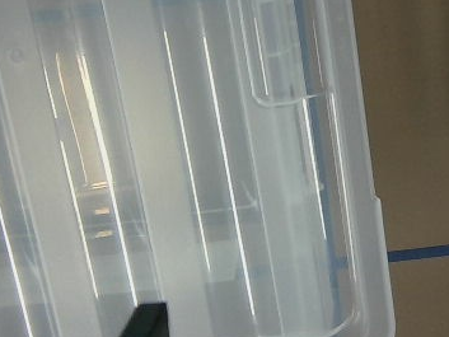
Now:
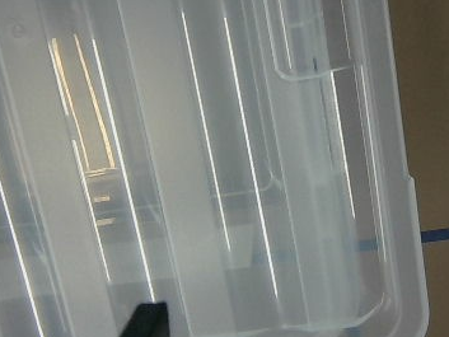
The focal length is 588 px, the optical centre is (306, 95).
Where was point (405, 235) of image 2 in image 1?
[371, 254]
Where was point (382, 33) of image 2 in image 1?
[350, 64]
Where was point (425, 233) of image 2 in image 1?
[406, 251]
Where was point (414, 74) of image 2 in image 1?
[396, 98]
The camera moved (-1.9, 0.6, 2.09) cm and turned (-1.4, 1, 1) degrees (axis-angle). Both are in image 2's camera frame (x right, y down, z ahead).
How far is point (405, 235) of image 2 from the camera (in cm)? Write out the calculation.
Same point in image 1: (371, 254)
Lens distortion: small
Without the rotation = (371, 254) rotated by (1.4, -1, -1) degrees = (363, 237)
Parallax in x = 363 - 405 = -42 px
Pixels from centre = 363 - 306 = 57 px
Depth = (focal length * move right - pixels from centre * move ahead) / parallax = (588 * (-1.9) - 57 * 2.09) / (-42) = (-1117.2 - 119.13) / (-42) = -1236.33 / (-42) = 29.4 cm
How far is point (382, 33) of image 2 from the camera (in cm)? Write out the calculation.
Same point in image 1: (350, 64)
Lens distortion: small
Without the rotation = (350, 64) rotated by (1.4, -1, -1) degrees = (339, 49)
Parallax in x = 339 - 382 = -43 px
Pixels from centre = 339 - 306 = 33 px
Depth = (focal length * move right - pixels from centre * move ahead) / parallax = (588 * (-1.9) - 33 * 2.09) / (-43) = (-1117.2 - 68.97) / (-43) = -1186.17 / (-43) = 27.6 cm
